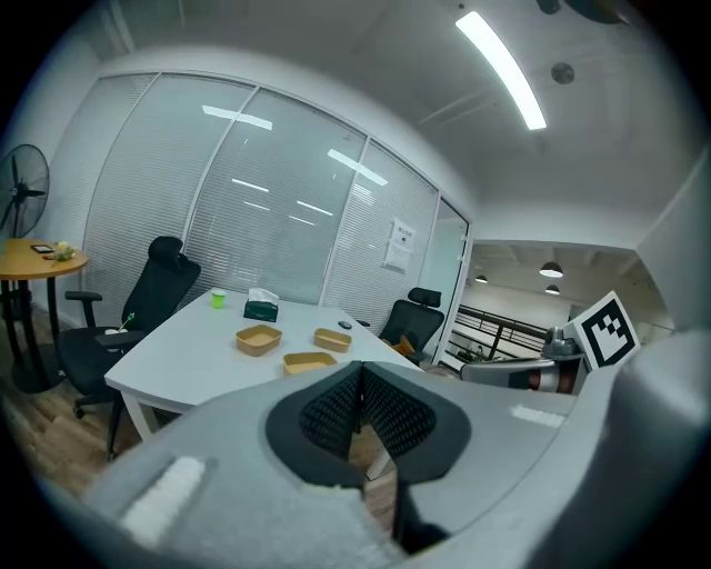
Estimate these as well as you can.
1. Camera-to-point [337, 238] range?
Roughly 133 centimetres from the viewpoint.
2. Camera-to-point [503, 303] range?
Roughly 313 centimetres from the viewpoint.
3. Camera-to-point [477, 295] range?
Roughly 354 centimetres from the viewpoint.
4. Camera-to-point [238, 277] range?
Roughly 103 centimetres from the viewpoint.
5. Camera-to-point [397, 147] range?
Roughly 146 centimetres from the viewpoint.
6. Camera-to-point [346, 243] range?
Roughly 138 centimetres from the viewpoint.
